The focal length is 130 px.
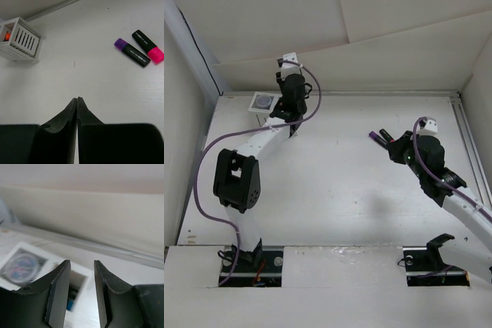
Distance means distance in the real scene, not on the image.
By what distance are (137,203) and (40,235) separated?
35.0cm

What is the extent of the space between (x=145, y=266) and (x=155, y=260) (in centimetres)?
4.8

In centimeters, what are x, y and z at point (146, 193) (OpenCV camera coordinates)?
(13.9, -11.5, 28.3)

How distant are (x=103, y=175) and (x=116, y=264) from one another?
0.878ft

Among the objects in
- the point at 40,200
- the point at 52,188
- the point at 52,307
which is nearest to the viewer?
the point at 52,307

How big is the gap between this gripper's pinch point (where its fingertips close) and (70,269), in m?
0.02

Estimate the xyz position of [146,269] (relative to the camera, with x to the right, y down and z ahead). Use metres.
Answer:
(0.211, 0.077, 0.426)

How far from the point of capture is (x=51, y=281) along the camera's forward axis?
0.280 feet

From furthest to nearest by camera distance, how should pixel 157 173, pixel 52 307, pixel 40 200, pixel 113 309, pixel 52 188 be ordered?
pixel 40 200 → pixel 52 188 → pixel 157 173 → pixel 52 307 → pixel 113 309

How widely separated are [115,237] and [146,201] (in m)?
0.17

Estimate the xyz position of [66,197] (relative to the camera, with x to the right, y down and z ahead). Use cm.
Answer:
(-4.1, -13.0, 36.6)

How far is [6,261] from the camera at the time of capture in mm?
285

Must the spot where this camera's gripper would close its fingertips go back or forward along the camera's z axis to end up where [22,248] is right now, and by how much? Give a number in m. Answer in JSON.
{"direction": "forward", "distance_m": 0.156}

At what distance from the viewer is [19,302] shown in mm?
46

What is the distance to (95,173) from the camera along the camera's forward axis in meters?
0.29

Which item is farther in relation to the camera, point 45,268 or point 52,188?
point 52,188

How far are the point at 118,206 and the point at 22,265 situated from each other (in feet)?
0.84

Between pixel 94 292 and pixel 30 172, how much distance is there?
1.206 feet

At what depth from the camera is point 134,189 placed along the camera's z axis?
288 mm

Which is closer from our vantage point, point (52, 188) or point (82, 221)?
point (52, 188)

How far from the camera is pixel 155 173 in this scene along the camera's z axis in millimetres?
250

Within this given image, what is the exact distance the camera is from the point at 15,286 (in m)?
0.26

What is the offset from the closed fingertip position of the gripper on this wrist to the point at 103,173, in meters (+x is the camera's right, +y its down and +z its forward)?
(0.047, -0.174, 0.135)

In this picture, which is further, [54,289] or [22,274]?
[22,274]

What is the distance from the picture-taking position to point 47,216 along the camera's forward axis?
474mm

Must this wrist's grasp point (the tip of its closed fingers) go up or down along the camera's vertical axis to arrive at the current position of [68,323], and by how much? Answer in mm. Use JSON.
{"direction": "down", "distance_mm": 173}

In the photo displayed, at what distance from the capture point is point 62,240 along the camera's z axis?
1.618 feet
